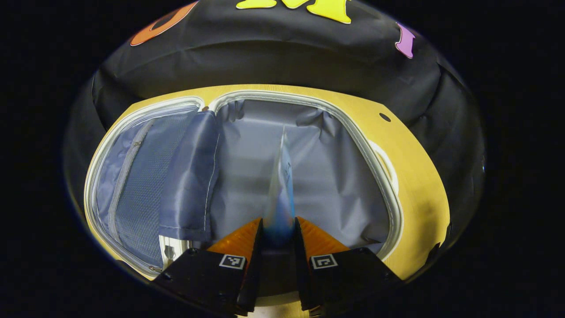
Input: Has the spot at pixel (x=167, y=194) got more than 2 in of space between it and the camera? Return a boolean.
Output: true
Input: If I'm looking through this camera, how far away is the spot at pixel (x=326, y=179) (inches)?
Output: 7.6 in
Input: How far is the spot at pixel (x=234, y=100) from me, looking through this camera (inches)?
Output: 7.6 in
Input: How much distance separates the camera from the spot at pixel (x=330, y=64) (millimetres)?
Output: 330 mm
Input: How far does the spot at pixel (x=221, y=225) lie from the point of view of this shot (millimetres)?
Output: 122 mm
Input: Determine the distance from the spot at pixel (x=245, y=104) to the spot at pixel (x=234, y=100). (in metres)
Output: 0.022 m
